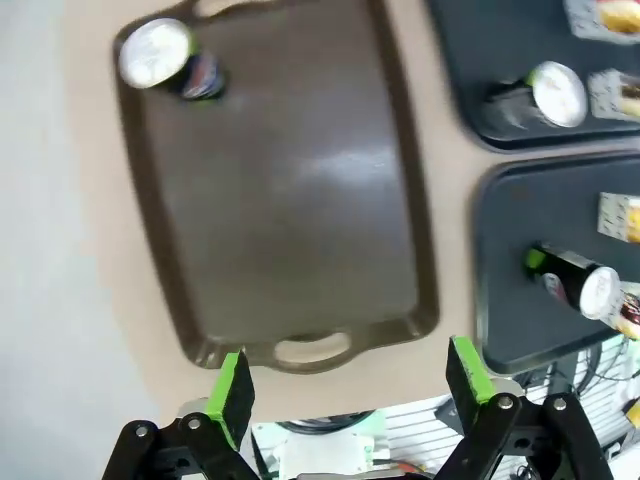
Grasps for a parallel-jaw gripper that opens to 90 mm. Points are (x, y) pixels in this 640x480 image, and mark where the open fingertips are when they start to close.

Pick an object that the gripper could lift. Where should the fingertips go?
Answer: [[566, 315], [599, 250]]

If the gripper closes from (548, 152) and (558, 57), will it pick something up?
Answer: Yes

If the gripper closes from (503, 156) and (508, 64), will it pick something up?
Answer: No

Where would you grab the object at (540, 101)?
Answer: [[530, 56], [551, 140]]

